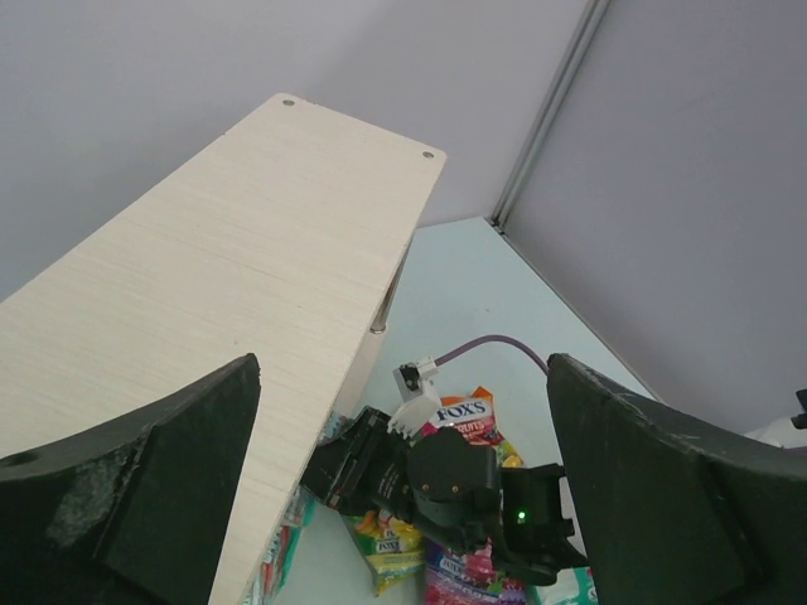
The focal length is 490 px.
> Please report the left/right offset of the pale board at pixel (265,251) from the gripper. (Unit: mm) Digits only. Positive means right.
-101
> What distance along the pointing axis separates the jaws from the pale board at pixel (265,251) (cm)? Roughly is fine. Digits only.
18
